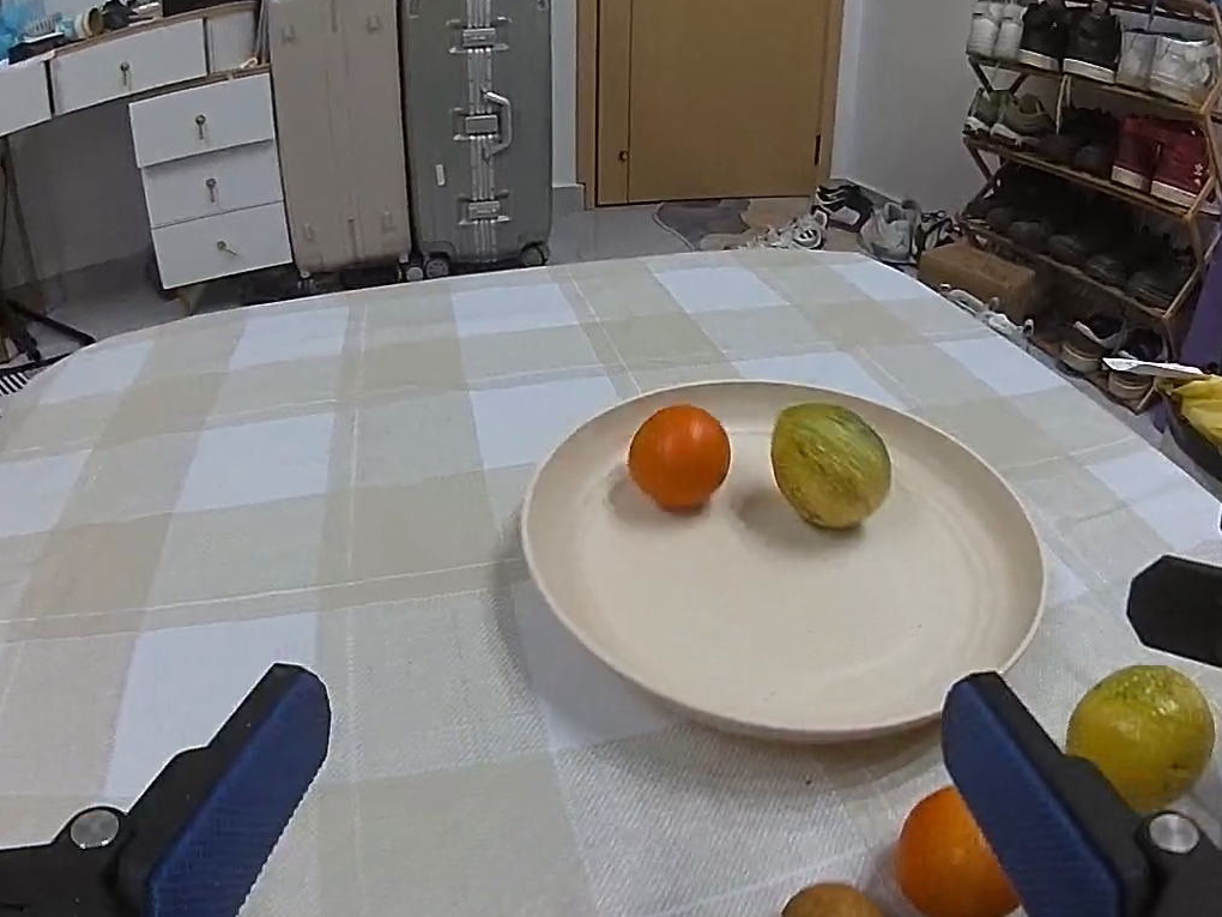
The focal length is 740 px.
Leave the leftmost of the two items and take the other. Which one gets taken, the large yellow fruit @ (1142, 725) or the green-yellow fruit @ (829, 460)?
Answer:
the large yellow fruit
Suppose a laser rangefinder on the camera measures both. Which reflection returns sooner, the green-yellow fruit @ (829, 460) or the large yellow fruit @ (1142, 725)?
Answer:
the large yellow fruit
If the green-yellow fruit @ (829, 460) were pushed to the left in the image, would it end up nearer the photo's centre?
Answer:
yes
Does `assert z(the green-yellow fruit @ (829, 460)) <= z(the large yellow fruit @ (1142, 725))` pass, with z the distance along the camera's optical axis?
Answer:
no
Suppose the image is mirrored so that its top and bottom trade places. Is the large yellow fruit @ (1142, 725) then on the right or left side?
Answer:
right
